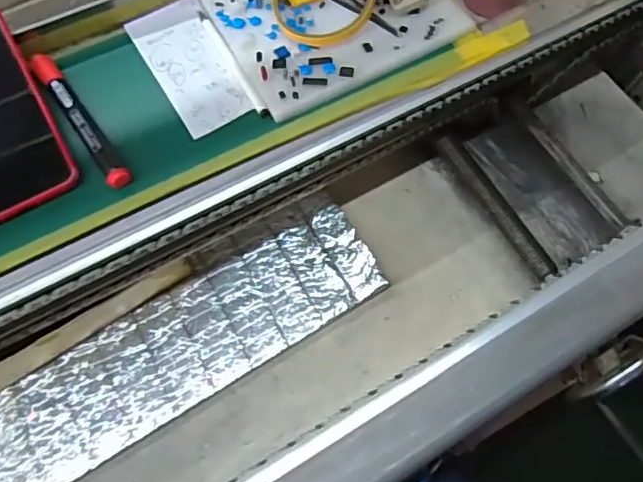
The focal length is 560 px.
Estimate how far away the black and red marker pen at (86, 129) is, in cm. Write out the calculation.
Edge pixels: (36, 54), (124, 187)
True span across the line of sight ~ 11.8 cm
Span in pixels = sqrt((124 - 36)**2 + (187 - 54)**2) = 159 px
Distance = focal length * true span / span in pixels = 560 * 11.8 / 159 = 41.6 cm
